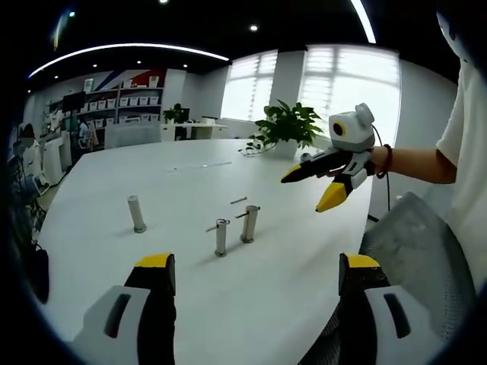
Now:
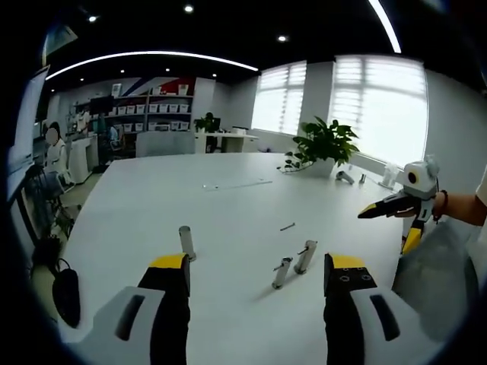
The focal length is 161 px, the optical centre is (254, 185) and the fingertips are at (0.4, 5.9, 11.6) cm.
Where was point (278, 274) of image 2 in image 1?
[217, 240]
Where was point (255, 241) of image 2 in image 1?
[204, 213]
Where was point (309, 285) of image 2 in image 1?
[255, 252]
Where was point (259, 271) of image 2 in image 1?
[203, 239]
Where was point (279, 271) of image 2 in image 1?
[217, 235]
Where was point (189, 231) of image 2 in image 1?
[137, 200]
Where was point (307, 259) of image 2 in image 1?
[250, 226]
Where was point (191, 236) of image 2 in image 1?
[139, 205]
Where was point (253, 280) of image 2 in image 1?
[198, 248]
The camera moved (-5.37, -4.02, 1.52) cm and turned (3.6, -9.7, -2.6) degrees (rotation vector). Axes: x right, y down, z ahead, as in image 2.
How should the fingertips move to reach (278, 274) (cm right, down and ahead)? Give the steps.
Match in image 1: (217, 240)
Lens distortion: too large to triangulate
Depth by eye ≈ 20.7 cm
Right of the camera ≈ 3.4 cm
Down from the camera ≈ 13.0 cm
From the fingertips = (right, down, depth) - fingertips = (3.4, 13.0, 20.7) - (0.4, 5.9, 11.6) = (3.0, 7.1, 9.1) cm
Between the fingers? no
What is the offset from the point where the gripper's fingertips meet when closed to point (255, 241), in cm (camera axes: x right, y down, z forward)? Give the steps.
Match in image 1: (204, 213)
Lens distortion: too large to triangulate
Depth by eye ≈ 32.2 cm
Right of the camera ≈ 0.1 cm
Down from the camera ≈ 11.7 cm
From the fingertips = (right, down, depth) - fingertips = (0.1, 11.7, 32.2) - (0.4, 5.9, 11.6) = (-0.3, 5.8, 20.6) cm
Between the fingers? no
